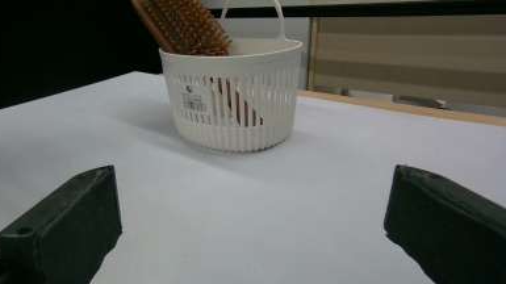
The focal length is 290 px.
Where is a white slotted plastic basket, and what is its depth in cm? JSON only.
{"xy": [231, 95], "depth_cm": 27.3}
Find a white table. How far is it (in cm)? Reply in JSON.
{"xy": [225, 222], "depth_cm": 21.6}
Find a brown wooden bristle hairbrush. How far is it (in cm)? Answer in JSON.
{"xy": [180, 24], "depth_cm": 32.2}
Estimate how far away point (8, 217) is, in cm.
23.4
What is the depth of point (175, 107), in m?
0.322
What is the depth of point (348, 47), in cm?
131.1
